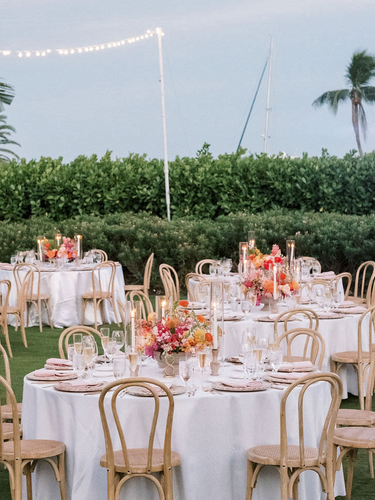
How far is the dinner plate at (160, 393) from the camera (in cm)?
440.6
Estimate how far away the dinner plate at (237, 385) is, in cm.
448.2
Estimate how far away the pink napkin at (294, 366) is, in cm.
493.8
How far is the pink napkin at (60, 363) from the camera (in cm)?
506.6
